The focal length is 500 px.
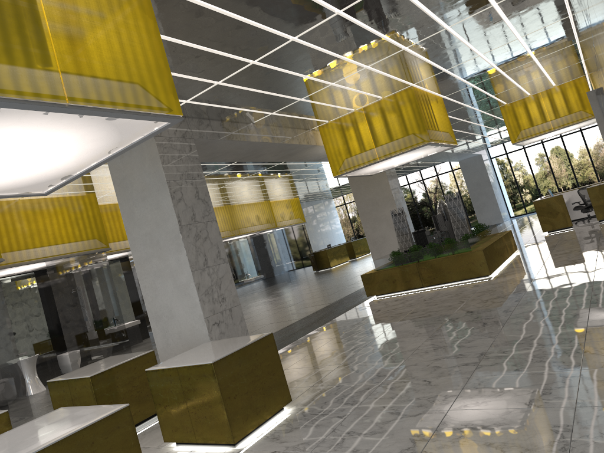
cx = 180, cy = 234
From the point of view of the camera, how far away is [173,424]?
7.02 metres

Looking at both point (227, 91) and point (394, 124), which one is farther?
point (394, 124)

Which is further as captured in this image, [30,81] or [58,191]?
[58,191]

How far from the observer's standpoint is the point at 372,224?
2171cm

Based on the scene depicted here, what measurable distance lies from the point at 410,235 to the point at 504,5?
8.98m

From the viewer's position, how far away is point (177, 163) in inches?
439

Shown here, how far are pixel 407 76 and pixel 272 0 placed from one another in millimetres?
7718

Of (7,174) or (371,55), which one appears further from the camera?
(371,55)

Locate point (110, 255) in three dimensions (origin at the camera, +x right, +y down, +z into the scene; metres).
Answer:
(-2.84, 0.88, 20.63)

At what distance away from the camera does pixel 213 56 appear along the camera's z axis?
29.2ft

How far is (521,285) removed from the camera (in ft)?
39.5

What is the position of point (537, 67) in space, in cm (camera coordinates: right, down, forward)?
(1185, -551, 1664)

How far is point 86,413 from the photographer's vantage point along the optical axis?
5.44 meters

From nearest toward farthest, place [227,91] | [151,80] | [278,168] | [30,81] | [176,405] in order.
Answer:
1. [30,81]
2. [151,80]
3. [176,405]
4. [227,91]
5. [278,168]

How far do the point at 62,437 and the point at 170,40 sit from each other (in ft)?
19.5

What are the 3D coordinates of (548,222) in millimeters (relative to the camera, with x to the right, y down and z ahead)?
(15791, -518, 21565)

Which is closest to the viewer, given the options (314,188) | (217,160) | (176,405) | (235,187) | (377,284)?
(176,405)

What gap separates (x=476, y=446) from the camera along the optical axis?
4.82 meters

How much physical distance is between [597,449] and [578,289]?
7324 mm

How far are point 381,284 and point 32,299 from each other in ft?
38.1

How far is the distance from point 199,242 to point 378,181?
13.3 m

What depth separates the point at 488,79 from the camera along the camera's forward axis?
54.1 ft

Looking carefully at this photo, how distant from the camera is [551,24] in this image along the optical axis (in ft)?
40.6
